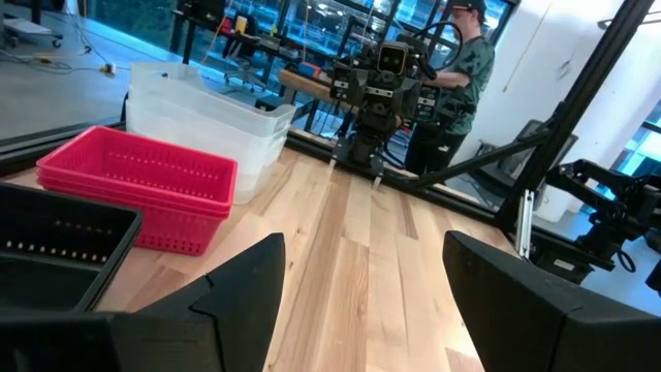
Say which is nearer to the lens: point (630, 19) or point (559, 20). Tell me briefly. It's point (630, 19).
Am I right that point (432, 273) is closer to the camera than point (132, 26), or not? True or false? True.
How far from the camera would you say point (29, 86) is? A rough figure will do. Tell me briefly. The depth is 2.66 m.
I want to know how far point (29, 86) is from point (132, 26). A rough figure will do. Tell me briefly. Somewhere around 2.34 m.
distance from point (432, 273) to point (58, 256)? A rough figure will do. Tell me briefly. Around 0.43 m.
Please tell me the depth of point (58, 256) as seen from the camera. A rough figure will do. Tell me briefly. Approximately 0.26 m.
